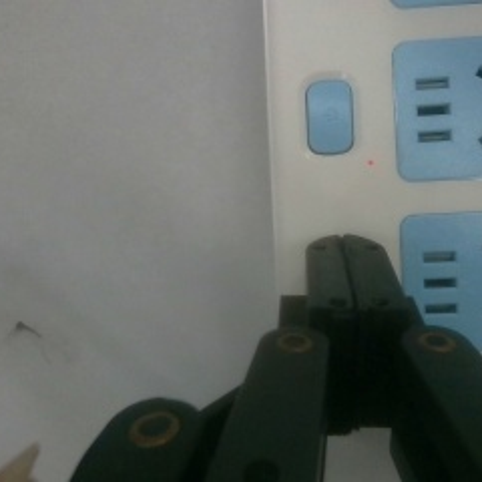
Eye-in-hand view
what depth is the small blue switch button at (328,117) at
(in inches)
Around 4.2 inches

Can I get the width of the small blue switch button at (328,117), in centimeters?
Around 1.1 centimeters

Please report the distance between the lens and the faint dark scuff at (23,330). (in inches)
Around 5.7 inches

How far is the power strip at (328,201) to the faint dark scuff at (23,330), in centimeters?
Around 11.2 centimeters

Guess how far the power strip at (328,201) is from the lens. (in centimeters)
Around 10.7 centimeters

